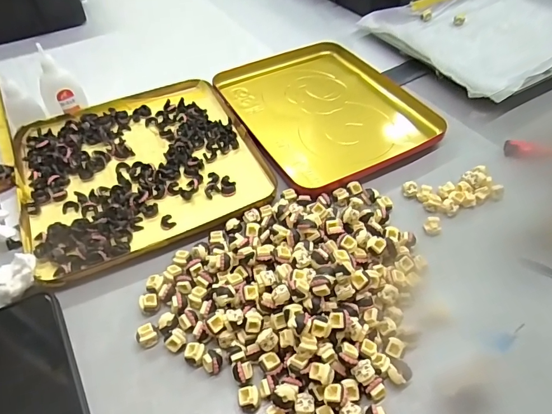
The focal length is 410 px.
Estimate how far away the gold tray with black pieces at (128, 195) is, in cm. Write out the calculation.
Edge pixels: (22, 245), (262, 157)
Actual size ≈ 28.3 cm
Apparent size = √((262 − 22)² + (245 − 157)²) = 256 px
Depth = focal length × actual size ÷ apparent size = 410 × 28.3 ÷ 256 = 45.3 cm
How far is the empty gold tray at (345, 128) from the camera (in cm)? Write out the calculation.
Edge pixels: (214, 78), (446, 127)
Actual size ≈ 30.0 cm
Apparent size = √((446 − 214)² + (127 − 78)²) = 237 px
Depth = focal length × actual size ÷ apparent size = 410 × 30.0 ÷ 237 = 51.9 cm
